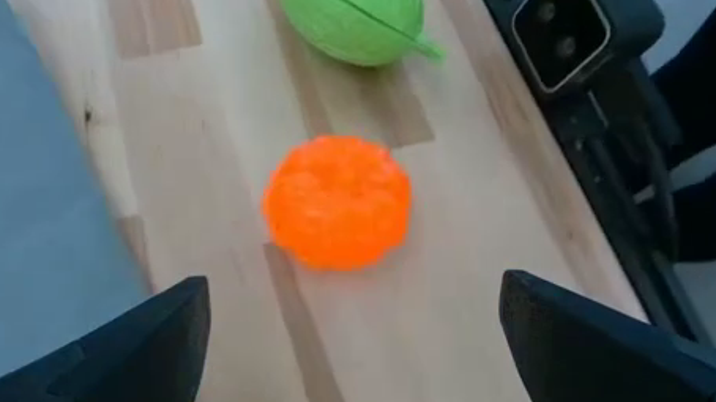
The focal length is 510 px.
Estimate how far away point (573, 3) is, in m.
0.20
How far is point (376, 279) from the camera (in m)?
0.20
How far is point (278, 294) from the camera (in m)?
0.20
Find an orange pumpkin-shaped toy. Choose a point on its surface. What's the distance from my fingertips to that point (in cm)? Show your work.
Where the fingertips would meet: at (353, 296), depth ≈ 11.0 cm
Orange pumpkin-shaped toy: at (338, 199), depth ≈ 17.3 cm
Forward = object depth - fingertip depth = 17.3 - 11.0 = 6.3 cm
Right of the fingertips ≈ 0.1 cm
Down from the fingertips ≈ -2.2 cm
Total distance = sqrt(forward^2 + right^2 + down^2) = sqrt(6.3^2 + 0.1^2 + (-2.2)^2) = 6.7 cm
